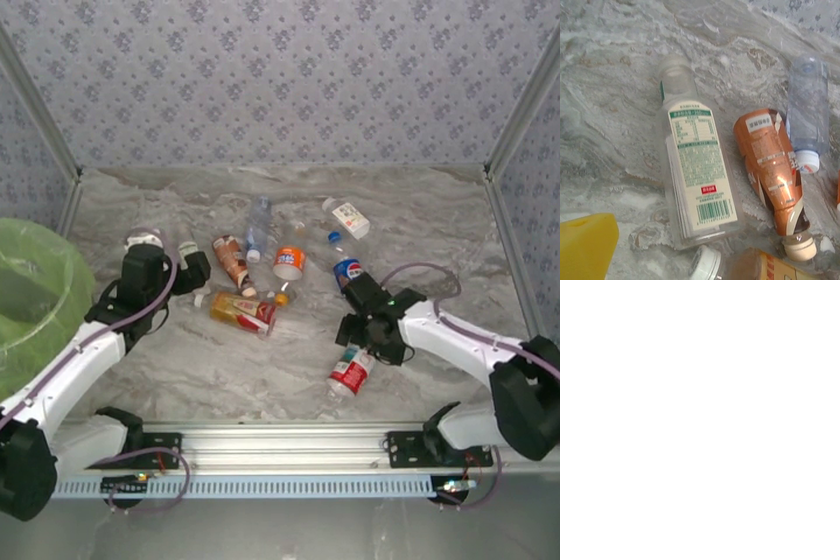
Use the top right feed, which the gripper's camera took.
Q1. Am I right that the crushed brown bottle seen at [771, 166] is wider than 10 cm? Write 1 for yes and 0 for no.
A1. 0

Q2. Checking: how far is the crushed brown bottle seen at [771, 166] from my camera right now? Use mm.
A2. The camera is 235 mm from the crushed brown bottle seen at [771, 166].

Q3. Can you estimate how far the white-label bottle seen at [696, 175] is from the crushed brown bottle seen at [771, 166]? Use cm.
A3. Roughly 8.4 cm in a straight line.

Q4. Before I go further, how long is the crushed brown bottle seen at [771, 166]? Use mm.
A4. It's about 162 mm long.

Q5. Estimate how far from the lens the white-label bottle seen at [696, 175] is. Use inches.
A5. Looks like 7.5 in.

